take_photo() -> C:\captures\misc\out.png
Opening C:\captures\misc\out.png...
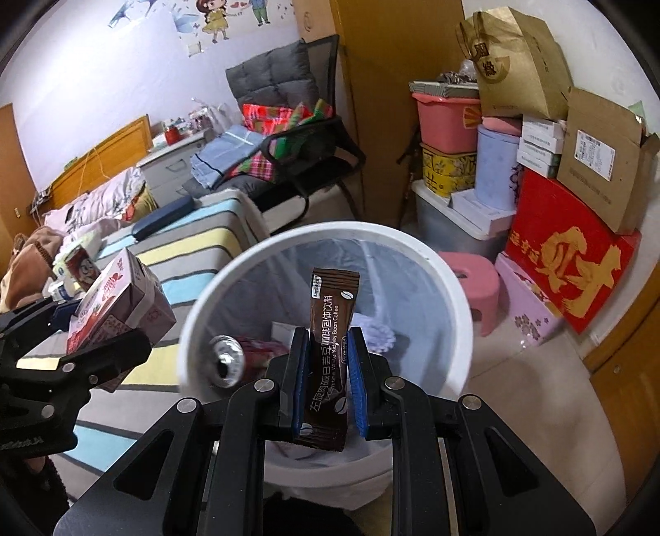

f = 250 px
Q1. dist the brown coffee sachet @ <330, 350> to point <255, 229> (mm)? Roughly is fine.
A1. 401 mm

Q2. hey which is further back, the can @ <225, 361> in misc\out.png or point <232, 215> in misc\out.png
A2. point <232, 215> in misc\out.png

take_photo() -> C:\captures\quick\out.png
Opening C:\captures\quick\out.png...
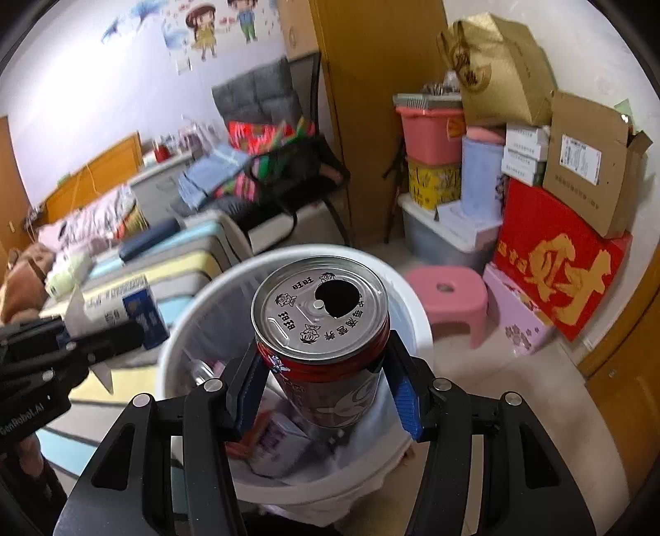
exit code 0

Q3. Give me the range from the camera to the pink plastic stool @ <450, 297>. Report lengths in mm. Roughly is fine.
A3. 631 mm

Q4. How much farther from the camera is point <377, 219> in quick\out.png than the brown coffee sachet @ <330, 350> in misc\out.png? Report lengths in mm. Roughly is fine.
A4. 948 mm

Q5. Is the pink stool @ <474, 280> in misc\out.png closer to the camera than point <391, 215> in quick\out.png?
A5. yes

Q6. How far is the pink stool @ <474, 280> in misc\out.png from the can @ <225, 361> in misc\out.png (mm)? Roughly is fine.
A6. 658 mm

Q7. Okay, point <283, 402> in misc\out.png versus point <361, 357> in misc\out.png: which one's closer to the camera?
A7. point <283, 402> in misc\out.png

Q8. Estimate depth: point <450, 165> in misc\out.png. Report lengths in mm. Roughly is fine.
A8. 727 mm

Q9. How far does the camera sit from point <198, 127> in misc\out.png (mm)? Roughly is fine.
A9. 1060 mm

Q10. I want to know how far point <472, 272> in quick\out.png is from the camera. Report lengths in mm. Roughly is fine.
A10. 675 mm

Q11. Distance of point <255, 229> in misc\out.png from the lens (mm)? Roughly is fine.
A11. 471 mm

